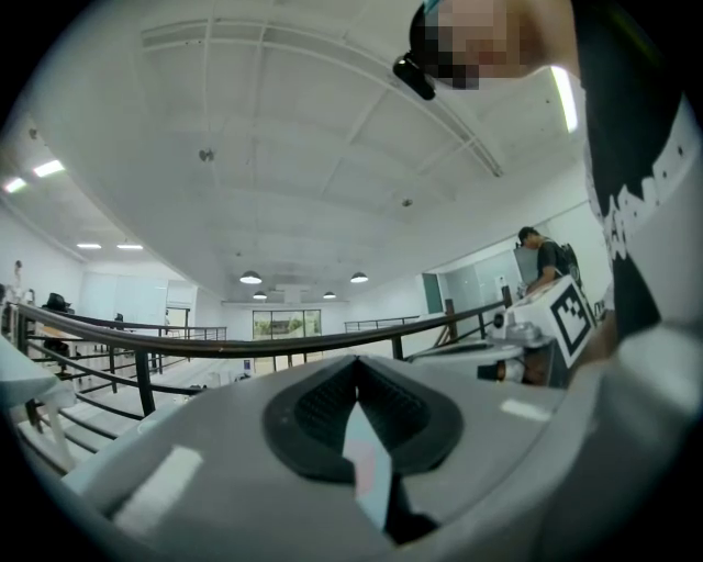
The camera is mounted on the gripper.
> Give the depth of the spot at (444,150) relative to the camera. Measure in m. Number only.
2.47
> Give the depth of the spot at (332,164) relative to the camera. Measure in m. Number only.
2.79
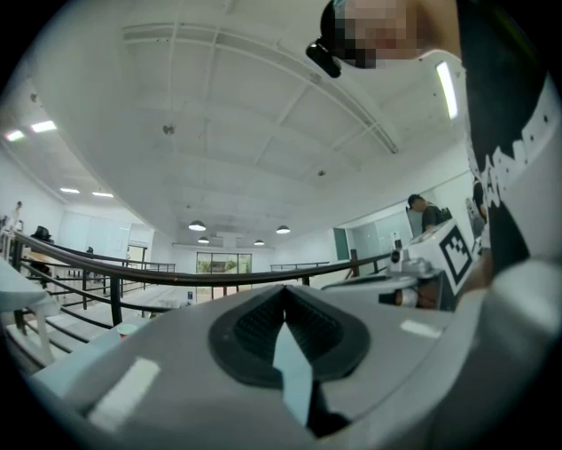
> Give the depth of the spot at (243,172) relative to the camera. Measure in m. Number only.
4.00
> Give the depth of the spot at (333,162) relative to the camera. Measure in m. Number only.
3.72
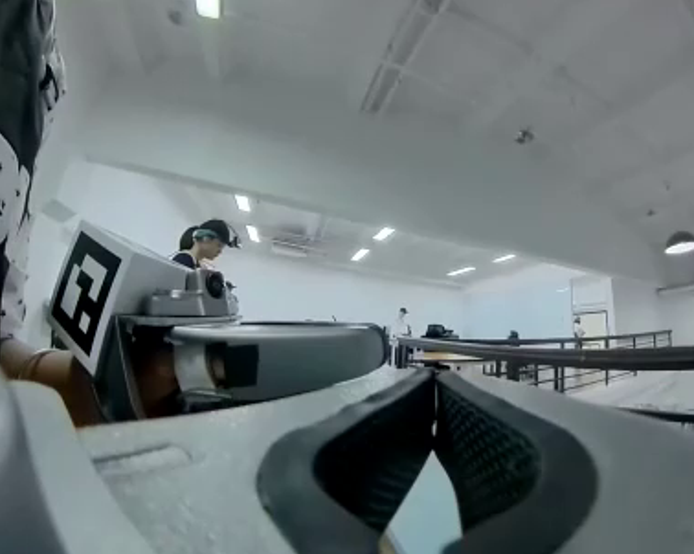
> Give the depth of the spot at (325,210) relative to the camera. Measure in m. Number only.
3.02
> Give the depth of the spot at (399,144) relative to the camera. Measure in m. Number only.
3.11
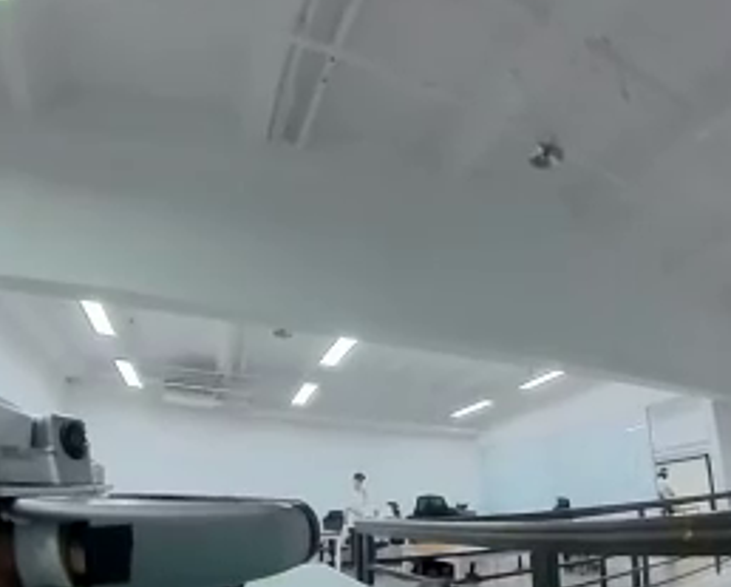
> Give the depth of the spot at (324,171) relative to the camera. Measure in m. Number only.
3.24
> Give the depth of the spot at (403,228) relative to the camera. Measure in m. Number only.
3.28
